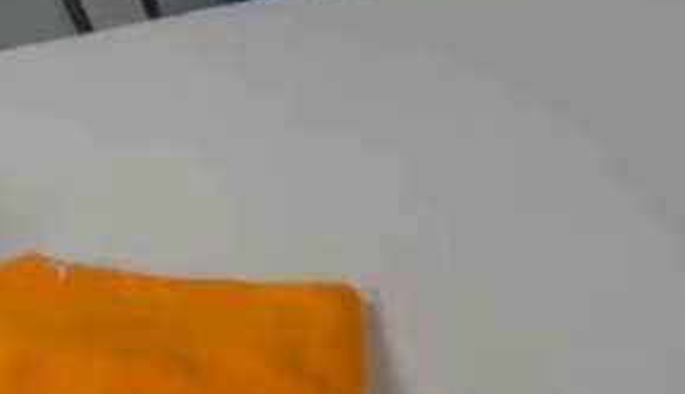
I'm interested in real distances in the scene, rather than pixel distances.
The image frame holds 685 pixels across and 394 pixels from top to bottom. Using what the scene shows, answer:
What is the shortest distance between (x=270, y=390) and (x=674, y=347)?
13.0 centimetres

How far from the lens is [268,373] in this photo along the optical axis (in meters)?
0.28

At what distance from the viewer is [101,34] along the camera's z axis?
0.64 meters

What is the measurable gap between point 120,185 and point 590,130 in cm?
24.1

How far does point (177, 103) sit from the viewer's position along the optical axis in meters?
0.49

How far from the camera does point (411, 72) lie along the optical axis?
1.447 feet

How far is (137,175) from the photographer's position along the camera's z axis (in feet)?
1.42

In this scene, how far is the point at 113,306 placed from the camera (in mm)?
335

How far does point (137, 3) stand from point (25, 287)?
1.85 m

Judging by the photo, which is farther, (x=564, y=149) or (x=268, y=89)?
(x=268, y=89)

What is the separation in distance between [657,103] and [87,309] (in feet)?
0.86

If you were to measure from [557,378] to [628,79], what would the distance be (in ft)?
0.58

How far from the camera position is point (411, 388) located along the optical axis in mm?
261

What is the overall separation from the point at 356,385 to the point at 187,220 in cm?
15.3

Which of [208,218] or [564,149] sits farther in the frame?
[208,218]

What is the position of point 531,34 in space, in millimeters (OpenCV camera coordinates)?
(97, -83, 438)

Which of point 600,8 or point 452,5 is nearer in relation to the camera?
point 600,8

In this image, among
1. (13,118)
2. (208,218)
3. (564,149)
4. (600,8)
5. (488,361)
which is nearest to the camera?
(488,361)

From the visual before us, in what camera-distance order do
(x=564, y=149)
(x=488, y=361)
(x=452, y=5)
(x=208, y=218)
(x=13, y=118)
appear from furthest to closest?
(x=13, y=118) → (x=452, y=5) → (x=208, y=218) → (x=564, y=149) → (x=488, y=361)

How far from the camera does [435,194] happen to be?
1.138 ft

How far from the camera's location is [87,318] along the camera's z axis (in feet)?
1.09

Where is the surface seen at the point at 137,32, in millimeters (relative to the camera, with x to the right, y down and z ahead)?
(-160, -126, 619)

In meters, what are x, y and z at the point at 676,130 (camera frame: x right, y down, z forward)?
(0.134, -0.026, 0.338)
